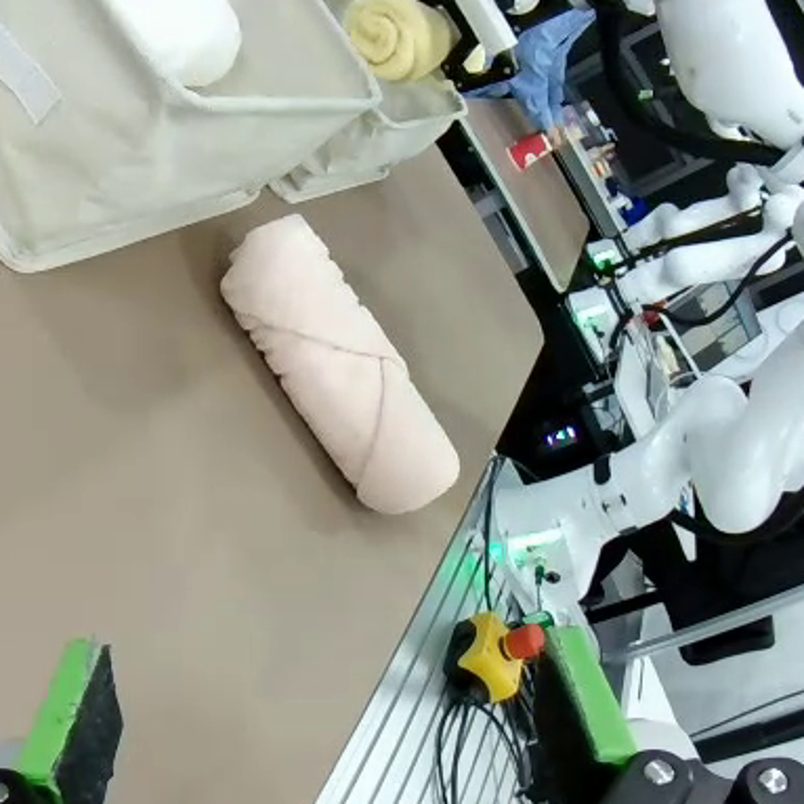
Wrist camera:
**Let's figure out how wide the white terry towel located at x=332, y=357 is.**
7.5 centimeters

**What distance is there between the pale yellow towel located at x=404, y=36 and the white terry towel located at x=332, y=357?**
26.7 centimeters

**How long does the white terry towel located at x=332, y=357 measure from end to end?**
21.0 centimeters

